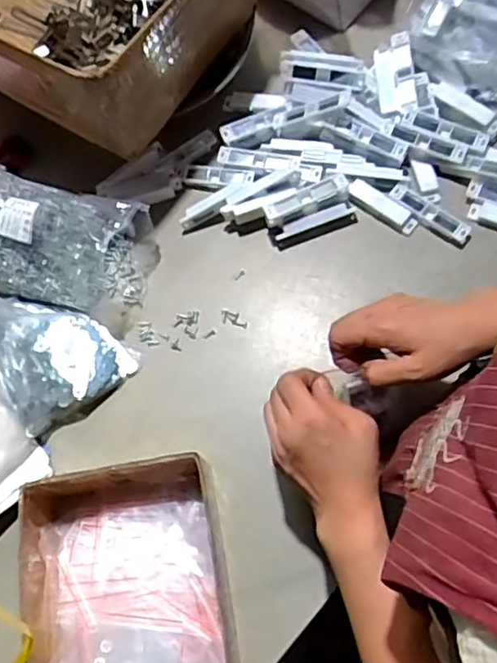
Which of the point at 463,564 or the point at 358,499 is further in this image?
the point at 358,499

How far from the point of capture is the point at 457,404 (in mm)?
415

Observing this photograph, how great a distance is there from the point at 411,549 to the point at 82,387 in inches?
15.61

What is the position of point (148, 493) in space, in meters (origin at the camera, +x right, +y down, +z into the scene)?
(-0.100, 0.161, 0.616)

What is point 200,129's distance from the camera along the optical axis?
754 mm

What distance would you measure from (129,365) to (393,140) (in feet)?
1.243

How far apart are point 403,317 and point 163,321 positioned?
0.280 m

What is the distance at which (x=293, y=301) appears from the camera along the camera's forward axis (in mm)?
688

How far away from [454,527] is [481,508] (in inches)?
0.72

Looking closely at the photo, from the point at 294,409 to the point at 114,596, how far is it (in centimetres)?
24.9

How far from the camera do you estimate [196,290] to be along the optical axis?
0.700 meters

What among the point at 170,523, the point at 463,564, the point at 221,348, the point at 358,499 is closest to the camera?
the point at 463,564

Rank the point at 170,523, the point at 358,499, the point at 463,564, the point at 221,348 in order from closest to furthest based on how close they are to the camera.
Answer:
the point at 463,564 → the point at 358,499 → the point at 170,523 → the point at 221,348

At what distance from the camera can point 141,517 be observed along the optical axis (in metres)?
0.607

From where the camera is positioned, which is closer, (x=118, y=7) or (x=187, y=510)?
(x=187, y=510)

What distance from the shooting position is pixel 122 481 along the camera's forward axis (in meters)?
0.612

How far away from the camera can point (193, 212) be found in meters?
0.719

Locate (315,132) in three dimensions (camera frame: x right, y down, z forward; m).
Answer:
(0.075, -0.224, 0.730)

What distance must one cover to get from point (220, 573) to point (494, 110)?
57.4cm

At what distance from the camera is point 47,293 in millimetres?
690

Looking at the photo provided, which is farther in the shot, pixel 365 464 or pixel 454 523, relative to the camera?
pixel 365 464

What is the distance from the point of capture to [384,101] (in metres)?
0.737

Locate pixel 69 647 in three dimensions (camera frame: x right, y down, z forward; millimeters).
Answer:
(-165, 291, 559)
